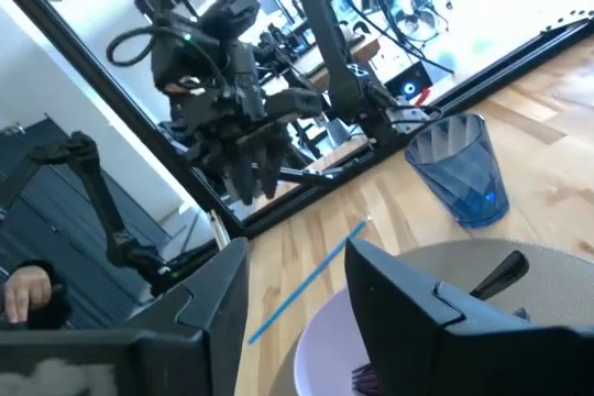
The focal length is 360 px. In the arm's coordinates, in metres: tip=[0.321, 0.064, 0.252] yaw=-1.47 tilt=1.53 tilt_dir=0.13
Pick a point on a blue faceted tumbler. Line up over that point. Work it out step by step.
Blue faceted tumbler: pixel (461, 171)
Where the gripper would land: below the picture
Offset right in the picture ≈ 0.108 m
Offset up in the picture ≈ 0.263 m
Picture right, in the arm's axes = (cos(yaw), sin(yaw)) = (cos(-1.47), sin(-1.47)) = (0.101, -0.995)
Picture up, in the arm's axes = (-sin(yaw), cos(yaw)) = (0.995, 0.101)
Move = offset right × picture right + offset up × picture up = 0.108 × (0.101, -0.995) + 0.263 × (0.995, 0.101) = (0.273, -0.081) m
New position = tip + move = (0.321, 0.064) + (0.273, -0.081) = (0.594, -0.017) m
Distance to move = √(0.273² + (-0.081)²) = 0.285 m
Lined up to begin with (within 0.02 m)? 0.285 ≥ 0.02, so no
